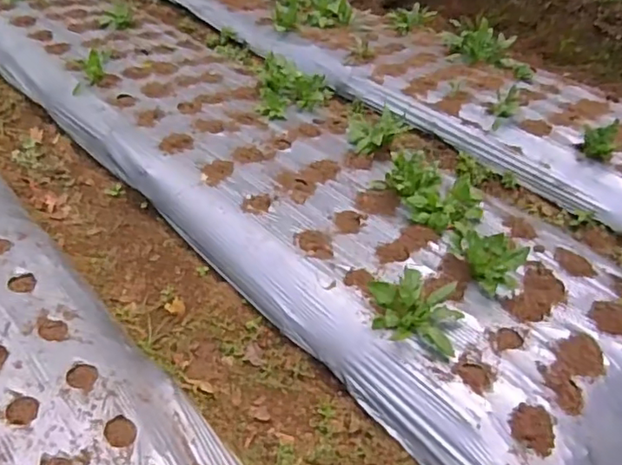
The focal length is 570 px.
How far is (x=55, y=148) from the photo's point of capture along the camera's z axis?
2.510m

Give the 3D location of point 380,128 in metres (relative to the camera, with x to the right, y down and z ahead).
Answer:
(0.287, -0.427, 2.343)

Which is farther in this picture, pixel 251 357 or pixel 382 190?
pixel 382 190

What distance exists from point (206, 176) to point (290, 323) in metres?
0.700

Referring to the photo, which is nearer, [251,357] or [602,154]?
[251,357]

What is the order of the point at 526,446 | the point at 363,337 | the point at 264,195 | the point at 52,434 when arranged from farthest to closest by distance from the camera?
the point at 264,195
the point at 363,337
the point at 526,446
the point at 52,434

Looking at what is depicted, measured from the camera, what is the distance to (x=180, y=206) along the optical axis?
83.30 inches

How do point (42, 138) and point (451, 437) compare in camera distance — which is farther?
point (42, 138)

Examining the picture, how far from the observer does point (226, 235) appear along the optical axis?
200.0 cm

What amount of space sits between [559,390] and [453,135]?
5.056ft

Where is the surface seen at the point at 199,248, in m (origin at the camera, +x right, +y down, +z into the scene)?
(-0.401, 0.058, 2.046)

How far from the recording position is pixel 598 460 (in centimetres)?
148.4

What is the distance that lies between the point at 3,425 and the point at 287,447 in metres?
0.707

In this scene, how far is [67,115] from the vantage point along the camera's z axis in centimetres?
260.9

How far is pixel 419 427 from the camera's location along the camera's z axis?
1.541 m

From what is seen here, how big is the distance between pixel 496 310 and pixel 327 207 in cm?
67.9

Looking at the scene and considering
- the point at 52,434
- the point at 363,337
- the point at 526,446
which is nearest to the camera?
the point at 52,434

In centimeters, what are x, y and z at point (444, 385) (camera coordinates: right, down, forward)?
(36.3, 41.7, 155.2)

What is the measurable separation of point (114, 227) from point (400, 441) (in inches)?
51.32

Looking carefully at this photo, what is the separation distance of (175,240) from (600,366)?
1454mm

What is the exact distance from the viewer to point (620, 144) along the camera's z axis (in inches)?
101.54

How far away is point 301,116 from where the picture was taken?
255.2 cm

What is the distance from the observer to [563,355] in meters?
1.634
